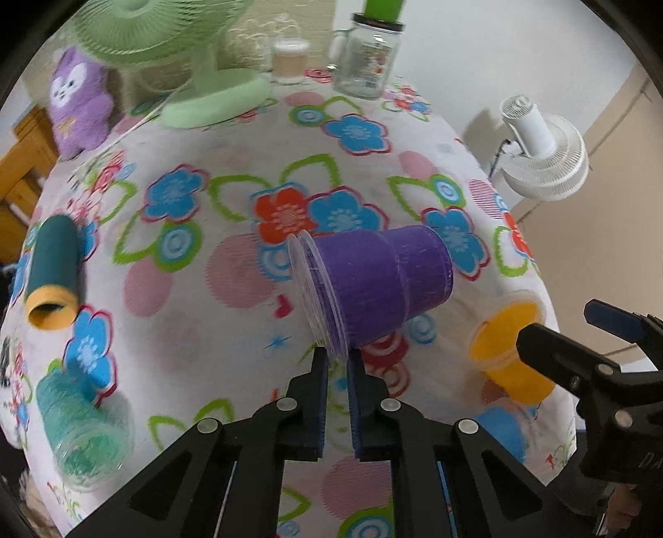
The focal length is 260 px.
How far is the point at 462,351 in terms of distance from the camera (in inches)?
7.60

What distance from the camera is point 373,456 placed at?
6.7 centimetres

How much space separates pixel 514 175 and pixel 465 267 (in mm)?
505

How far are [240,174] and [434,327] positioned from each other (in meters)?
0.229

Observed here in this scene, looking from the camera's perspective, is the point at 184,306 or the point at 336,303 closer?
the point at 336,303

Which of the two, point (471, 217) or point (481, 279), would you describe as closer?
point (481, 279)

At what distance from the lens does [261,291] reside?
0.187 metres

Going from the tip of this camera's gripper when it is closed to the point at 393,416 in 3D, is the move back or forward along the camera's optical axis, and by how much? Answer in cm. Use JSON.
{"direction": "back", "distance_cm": 5.7}

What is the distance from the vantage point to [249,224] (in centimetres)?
20.5

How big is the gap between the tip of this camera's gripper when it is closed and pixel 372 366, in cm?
6.1

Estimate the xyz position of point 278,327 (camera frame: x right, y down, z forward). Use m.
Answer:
(-0.040, 0.029, 0.180)

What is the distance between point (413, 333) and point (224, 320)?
0.146 metres

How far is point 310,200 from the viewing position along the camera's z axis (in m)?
0.223

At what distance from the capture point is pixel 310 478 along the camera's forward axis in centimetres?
14.5

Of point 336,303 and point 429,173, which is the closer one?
point 336,303

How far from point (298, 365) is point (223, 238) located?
0.396 ft

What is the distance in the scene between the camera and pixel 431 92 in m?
0.438

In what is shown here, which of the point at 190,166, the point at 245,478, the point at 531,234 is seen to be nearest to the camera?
the point at 245,478

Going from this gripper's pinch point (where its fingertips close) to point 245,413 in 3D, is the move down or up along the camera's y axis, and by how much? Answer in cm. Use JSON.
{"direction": "down", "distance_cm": 5.3}

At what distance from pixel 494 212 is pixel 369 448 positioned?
307 mm

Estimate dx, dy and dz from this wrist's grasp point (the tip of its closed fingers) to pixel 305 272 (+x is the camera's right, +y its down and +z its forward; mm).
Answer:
(-13, -42, -14)

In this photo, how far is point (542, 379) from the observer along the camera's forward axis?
0.140m

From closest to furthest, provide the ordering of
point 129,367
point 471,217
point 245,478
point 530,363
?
point 245,478
point 530,363
point 129,367
point 471,217

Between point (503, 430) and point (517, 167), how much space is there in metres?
0.651

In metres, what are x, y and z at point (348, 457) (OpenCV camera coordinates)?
(0.010, 0.121, 0.154)

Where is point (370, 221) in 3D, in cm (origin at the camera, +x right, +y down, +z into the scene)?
(3.3, -6.1, 22.4)

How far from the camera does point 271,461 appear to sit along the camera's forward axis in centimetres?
5.4
